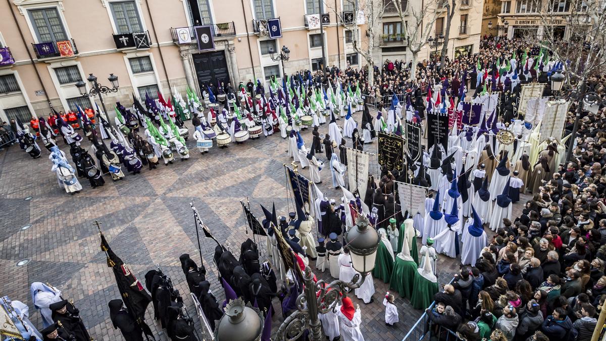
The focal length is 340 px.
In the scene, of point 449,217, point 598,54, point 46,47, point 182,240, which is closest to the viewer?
point 449,217

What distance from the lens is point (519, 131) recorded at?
12891 mm

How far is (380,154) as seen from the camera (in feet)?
33.2

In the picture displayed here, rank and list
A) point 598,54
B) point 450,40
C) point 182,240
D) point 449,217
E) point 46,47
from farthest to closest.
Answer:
point 450,40 > point 46,47 > point 598,54 > point 182,240 > point 449,217

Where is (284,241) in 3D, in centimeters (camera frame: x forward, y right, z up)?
(583, -31, -122)

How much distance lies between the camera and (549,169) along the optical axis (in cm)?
1038

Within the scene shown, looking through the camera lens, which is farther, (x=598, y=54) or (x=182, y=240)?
(x=598, y=54)

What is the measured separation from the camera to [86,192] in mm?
13805

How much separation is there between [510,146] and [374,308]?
25.8 ft

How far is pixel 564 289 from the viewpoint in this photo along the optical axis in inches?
215

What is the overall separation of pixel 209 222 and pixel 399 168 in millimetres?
6084

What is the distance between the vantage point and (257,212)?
11.2m

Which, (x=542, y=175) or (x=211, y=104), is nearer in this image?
(x=542, y=175)

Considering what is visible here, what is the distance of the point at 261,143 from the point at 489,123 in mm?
10180

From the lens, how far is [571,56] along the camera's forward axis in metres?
20.7

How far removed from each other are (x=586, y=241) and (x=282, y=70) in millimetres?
26022

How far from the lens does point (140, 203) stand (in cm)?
1253

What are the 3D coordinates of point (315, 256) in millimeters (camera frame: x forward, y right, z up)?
(8883, 322, -2245)

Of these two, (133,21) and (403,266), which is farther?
(133,21)

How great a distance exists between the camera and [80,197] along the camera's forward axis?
13.4 m

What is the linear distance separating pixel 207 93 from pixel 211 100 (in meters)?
1.68

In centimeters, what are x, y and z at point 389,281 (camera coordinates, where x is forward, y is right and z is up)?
(778, 196, -253)

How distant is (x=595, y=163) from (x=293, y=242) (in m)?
7.65
